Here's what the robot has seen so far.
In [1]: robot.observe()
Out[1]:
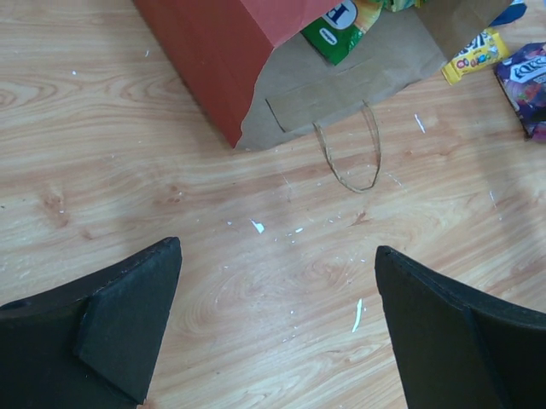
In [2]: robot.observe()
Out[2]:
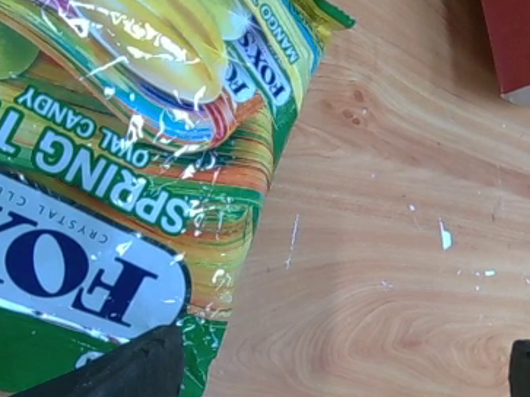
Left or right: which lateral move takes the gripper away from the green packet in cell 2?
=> right
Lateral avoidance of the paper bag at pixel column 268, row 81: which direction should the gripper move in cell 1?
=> right
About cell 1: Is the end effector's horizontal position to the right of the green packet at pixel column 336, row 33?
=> no
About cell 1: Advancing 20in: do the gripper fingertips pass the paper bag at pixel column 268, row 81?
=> yes
